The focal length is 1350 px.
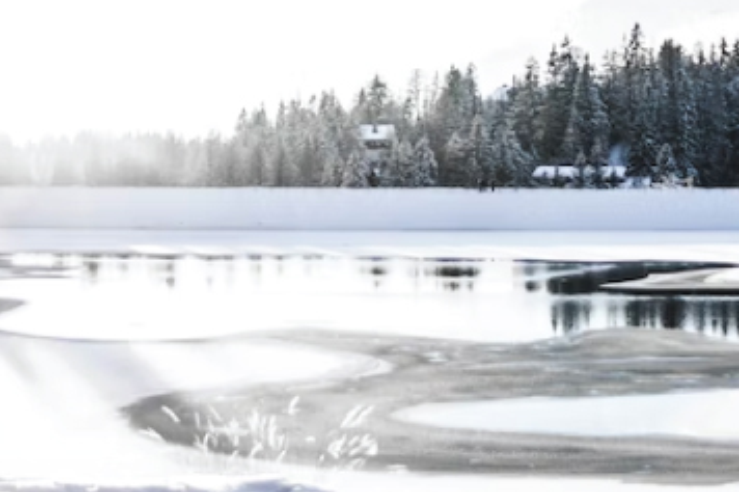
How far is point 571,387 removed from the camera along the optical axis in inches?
539

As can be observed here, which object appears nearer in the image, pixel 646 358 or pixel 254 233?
pixel 646 358

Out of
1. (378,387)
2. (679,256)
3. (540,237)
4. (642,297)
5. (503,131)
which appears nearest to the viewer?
(378,387)

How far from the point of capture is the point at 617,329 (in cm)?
1838

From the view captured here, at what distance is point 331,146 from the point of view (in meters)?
71.8

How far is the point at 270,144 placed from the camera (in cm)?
7649

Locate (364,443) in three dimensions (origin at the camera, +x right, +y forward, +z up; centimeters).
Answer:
(-4, 1086, -159)

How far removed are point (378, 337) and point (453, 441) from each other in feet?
21.1

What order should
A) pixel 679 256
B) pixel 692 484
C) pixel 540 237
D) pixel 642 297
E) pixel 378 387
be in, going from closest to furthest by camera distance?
pixel 692 484
pixel 378 387
pixel 642 297
pixel 679 256
pixel 540 237

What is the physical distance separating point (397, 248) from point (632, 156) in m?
35.3

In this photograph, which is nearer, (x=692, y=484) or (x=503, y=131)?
(x=692, y=484)

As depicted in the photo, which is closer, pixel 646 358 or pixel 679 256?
pixel 646 358

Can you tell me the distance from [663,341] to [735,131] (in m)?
59.0

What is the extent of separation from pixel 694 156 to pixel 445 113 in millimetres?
13328

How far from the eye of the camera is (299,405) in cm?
1244

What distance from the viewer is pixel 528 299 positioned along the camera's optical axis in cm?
2248

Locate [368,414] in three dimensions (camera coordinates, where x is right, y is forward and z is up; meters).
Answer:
(-0.01, 12.09, -1.50)

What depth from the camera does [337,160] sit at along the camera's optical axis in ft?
232

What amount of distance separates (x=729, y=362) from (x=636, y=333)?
2587 millimetres

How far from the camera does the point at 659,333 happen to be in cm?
1803

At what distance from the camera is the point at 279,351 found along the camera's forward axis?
624 inches

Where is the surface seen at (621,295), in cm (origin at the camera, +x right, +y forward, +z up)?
(423, 2302, -84)

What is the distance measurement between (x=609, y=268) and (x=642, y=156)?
41.0 metres
